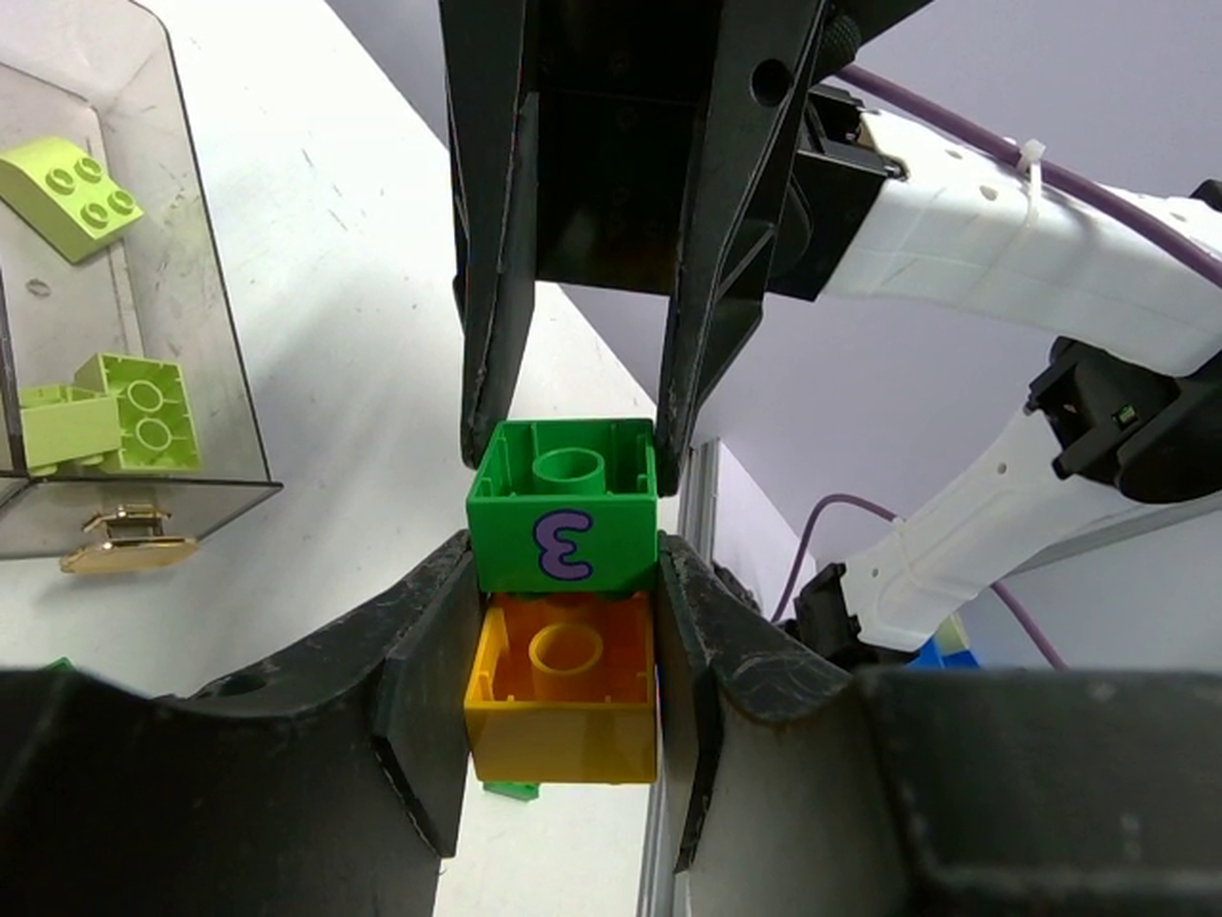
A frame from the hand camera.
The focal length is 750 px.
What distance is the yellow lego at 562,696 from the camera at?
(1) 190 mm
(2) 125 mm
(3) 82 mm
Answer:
(2)
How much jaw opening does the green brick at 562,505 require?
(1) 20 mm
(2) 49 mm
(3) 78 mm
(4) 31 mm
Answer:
(4)
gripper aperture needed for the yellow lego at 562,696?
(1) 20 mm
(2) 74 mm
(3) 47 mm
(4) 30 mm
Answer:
(4)
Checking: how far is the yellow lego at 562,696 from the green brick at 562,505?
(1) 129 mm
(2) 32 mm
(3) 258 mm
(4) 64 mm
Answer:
(2)
